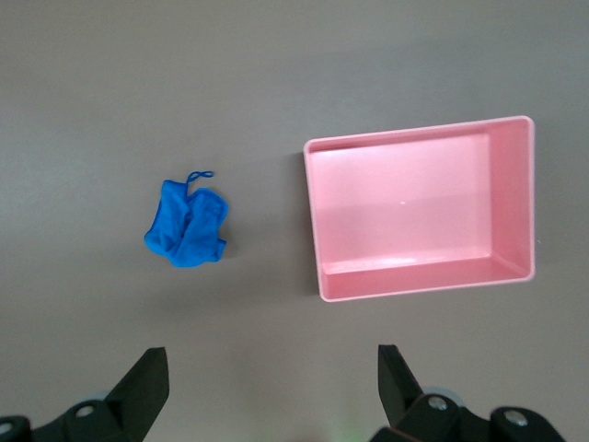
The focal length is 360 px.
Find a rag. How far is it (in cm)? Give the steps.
Position in the image: (187, 228)
Edges: (182, 267), (190, 174)
Span in the image = √((190 − 182)² + (267 − 174)²) = 93 px
Physical span ≈ 15.9 cm
Distance from the camera = focal length × physical span / span in the image = 360 × 15.9 / 93 = 61.5 cm
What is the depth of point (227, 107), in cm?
58.6
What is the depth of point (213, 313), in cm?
64.6
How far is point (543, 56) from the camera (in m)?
0.567
